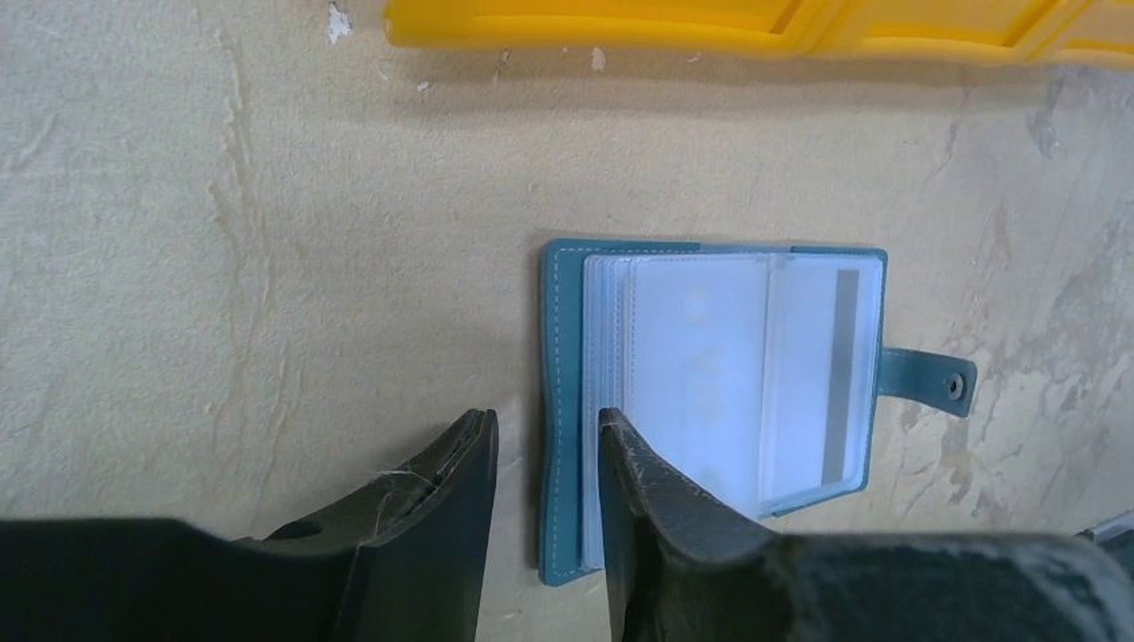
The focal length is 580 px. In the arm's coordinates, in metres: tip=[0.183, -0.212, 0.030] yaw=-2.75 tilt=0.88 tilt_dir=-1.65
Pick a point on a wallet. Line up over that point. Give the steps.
Wallet: at (710, 337)
Going straight down, the gripper lands at: (513, 408)
Error right in the picture ≈ 0.063 m
Error up in the picture ≈ 0.019 m
Picture right, in the arm's axes = (cos(yaw), sin(yaw)) = (cos(-2.75), sin(-2.75)) = (-0.924, -0.382)
Picture up, in the arm's axes = (-sin(yaw), cos(yaw)) = (0.382, -0.924)
Move = error right · picture right + error up · picture up = 0.063 · (-0.924, -0.382) + 0.019 · (0.382, -0.924) = (-0.051, -0.042) m
Target = tip + move = (0.183, -0.212) + (-0.051, -0.042) = (0.132, -0.254) m
Distance to move = √((-0.051)² + (-0.042)²) = 0.066 m
Lined up before the move (within 0.02 m)? 0.066 ≥ 0.02, so no
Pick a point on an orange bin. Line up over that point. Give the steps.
Orange bin: at (986, 32)
Going straight down, the gripper lands at: (513, 408)
Error right in the picture ≈ 0.161 m
Error up in the picture ≈ 0.124 m
Picture right, in the arm's axes = (cos(yaw), sin(yaw)) = (cos(-2.75), sin(-2.75)) = (-0.924, -0.382)
Picture up, in the arm's axes = (-sin(yaw), cos(yaw)) = (0.382, -0.924)
Move = error right · picture right + error up · picture up = 0.161 · (-0.924, -0.382) + 0.124 · (0.382, -0.924) = (-0.101, -0.176) m
Target = tip + move = (0.183, -0.212) + (-0.101, -0.176) = (0.082, -0.388) m
Distance to move = √((-0.101)² + (-0.176)²) = 0.203 m
Lined up before the move (within 0.02 m)? 0.203 ≥ 0.02, so no
